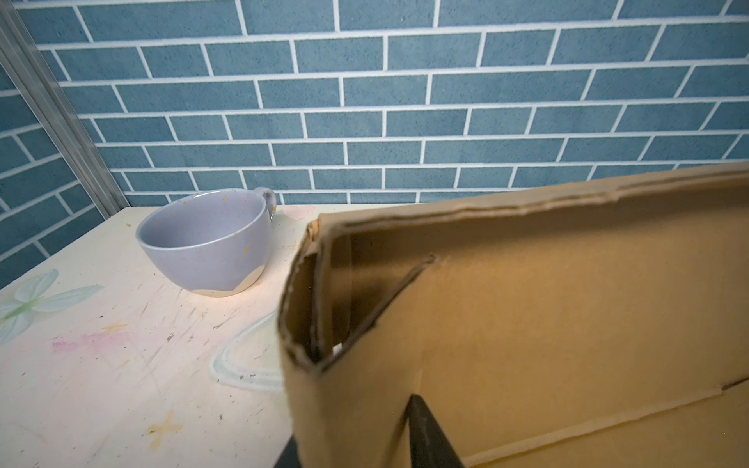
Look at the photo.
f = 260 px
fingertip plane to the lavender cup (millimetres): 141
the lavender cup L/R of the gripper: left
the cardboard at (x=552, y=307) relative offset (hand frame) (millimetres; count left and up and forward as positive): [-70, 26, 16]
